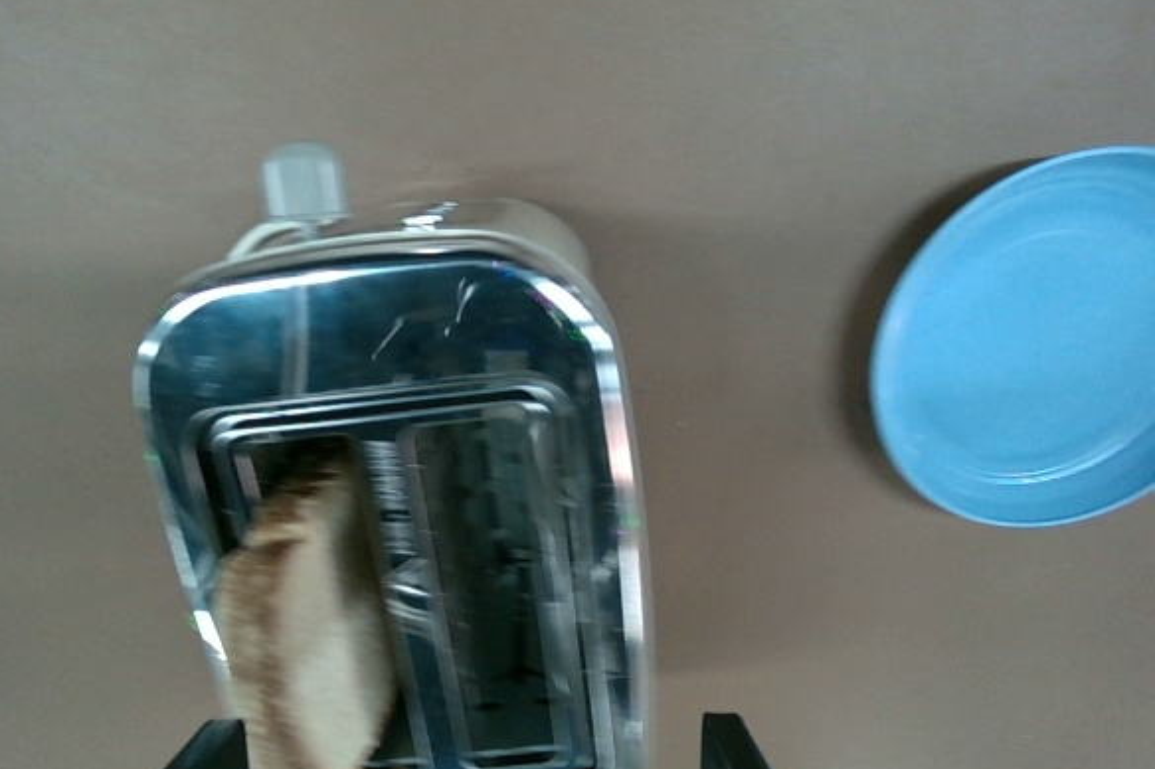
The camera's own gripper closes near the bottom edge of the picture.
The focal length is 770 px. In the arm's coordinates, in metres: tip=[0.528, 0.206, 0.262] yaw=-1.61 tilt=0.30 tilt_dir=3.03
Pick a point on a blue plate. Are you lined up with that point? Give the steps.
Blue plate: pixel (1011, 376)
Spot straight below the gripper: (503, 516)
Error right in the image ≈ 0.264 m
Error up in the image ≈ -0.007 m, after correcting for the viewing angle (in raw pixels, the point is above the landing spot)
Image right, in the arm's axes = (cos(yaw), sin(yaw)) = (cos(-1.61), sin(-1.61)) = (-0.039, -0.999)
Image up, in the arm's axes = (-sin(yaw), cos(yaw)) = (0.999, -0.039)
Move = error right * image right + error up * image up = 0.264 * (-0.039, -0.999) + (-0.007) * (0.999, -0.039) = (-0.017, -0.263) m
Target = tip + move = (0.528, 0.206) + (-0.017, -0.263) = (0.511, -0.057) m
Length of the move = sqrt((-0.017)^2 + (-0.263)^2) = 0.264 m
Lined up (within 0.02 m)? 0.264 >= 0.02, so no
